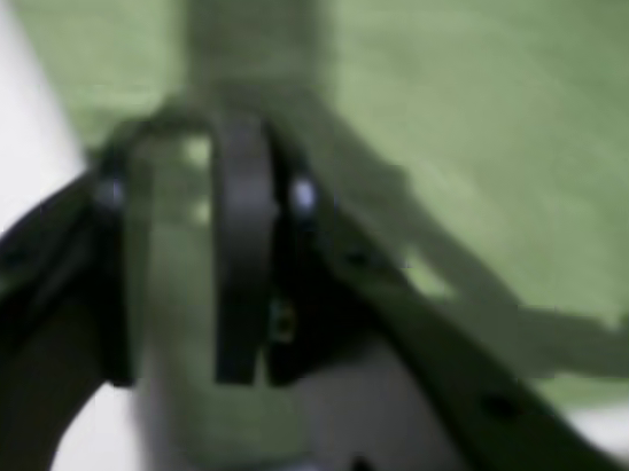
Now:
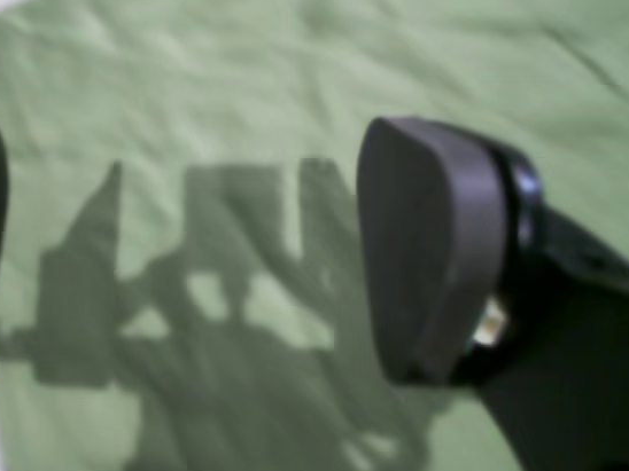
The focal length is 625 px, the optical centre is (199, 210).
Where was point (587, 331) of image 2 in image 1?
on the gripper
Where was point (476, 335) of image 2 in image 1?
on the gripper
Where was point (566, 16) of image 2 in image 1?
out of view
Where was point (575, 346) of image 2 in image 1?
on the gripper
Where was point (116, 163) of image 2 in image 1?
out of view
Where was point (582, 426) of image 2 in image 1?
on the gripper
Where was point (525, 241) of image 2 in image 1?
on the gripper
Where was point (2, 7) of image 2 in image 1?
out of view
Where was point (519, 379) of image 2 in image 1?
on the gripper
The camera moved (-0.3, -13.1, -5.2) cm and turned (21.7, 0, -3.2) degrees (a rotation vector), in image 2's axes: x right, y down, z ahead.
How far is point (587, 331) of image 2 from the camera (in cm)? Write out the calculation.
Same point in image 1: it moves with the camera, so can't triangulate
Estimated depth ≈ 6.8 cm
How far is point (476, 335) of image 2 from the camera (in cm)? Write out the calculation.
Same point in image 1: it moves with the camera, so can't triangulate
Estimated depth ≈ 7.7 cm
